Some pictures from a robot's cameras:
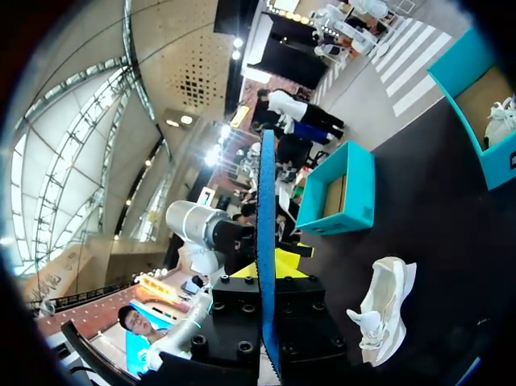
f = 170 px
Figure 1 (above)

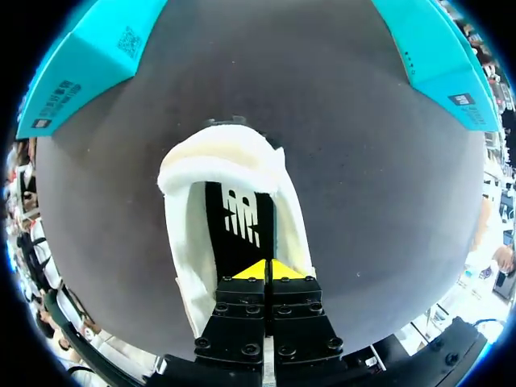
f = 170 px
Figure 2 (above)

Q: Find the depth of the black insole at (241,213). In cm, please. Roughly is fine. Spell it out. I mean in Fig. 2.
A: Thirteen centimetres.
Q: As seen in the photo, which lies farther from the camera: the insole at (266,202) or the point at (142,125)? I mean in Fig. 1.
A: The point at (142,125).
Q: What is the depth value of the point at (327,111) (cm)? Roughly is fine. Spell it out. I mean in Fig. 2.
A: Sixteen centimetres.
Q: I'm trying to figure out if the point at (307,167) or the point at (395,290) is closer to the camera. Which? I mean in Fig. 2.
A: The point at (307,167).
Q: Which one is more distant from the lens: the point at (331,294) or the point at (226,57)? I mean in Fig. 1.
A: The point at (226,57).
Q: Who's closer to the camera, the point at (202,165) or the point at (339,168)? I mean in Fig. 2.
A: The point at (202,165).
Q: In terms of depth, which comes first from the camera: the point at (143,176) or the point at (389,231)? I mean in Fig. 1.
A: The point at (389,231).
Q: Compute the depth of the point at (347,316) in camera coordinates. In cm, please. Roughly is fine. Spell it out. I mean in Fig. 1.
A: Forty-one centimetres.
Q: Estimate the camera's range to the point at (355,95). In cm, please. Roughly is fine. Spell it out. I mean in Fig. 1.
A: Two hundred forty-eight centimetres.
